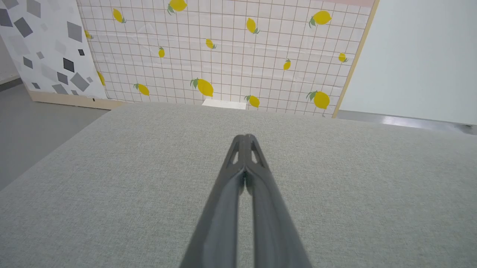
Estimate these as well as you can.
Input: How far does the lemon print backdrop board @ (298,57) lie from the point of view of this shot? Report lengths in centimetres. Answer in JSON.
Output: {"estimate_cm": 81.2}
